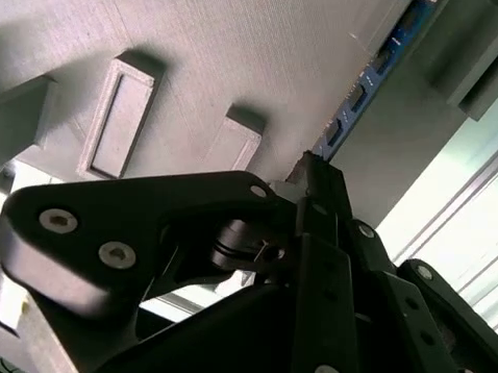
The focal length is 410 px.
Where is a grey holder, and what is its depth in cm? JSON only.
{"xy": [133, 74], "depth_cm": 15.8}
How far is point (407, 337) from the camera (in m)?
0.081
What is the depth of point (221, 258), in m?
0.107
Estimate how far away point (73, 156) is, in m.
0.191
